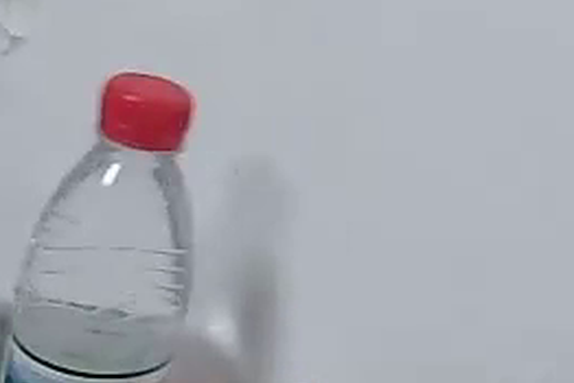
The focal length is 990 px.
**Ignore everything else; how wide is the red cap? [cm] Reply in plain English.**
The estimated width of the red cap is 2.9 centimetres.

